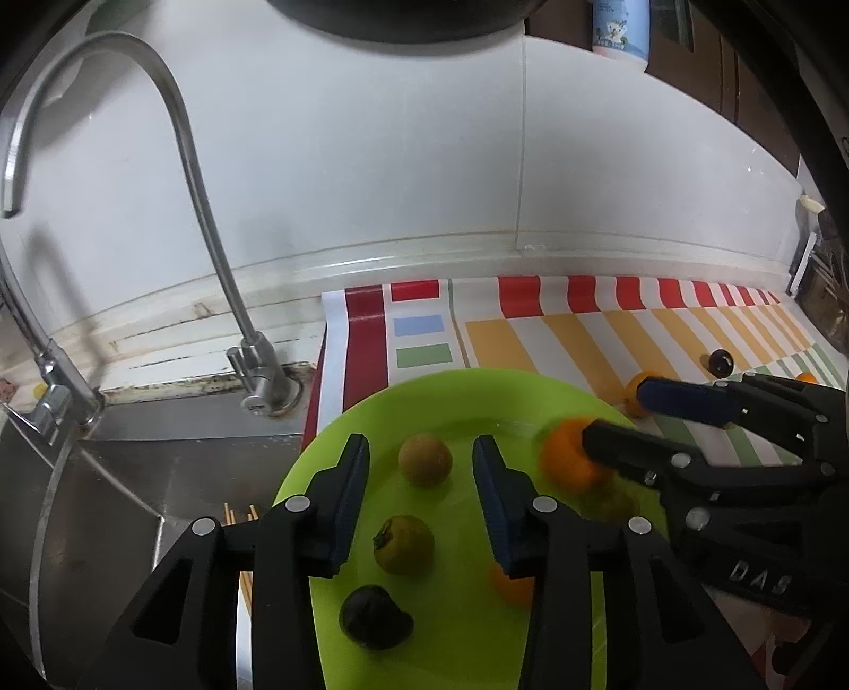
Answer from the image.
At what distance from the camera does the curved faucet @ [213, 239] appear?
roughly 148 mm
what depth is the lime-green plate @ [372, 424] at
roughly 184 mm
which is deeper the small orange fruit @ [510, 584] or the round brown fruit @ [425, 459]
the round brown fruit
For a two-finger grasp, how wide is the round brown fruit @ [425, 459]?
roughly 27 mm
Checking: how far is the dark fruit @ [374, 616] from my camera right now?
roughly 97 mm
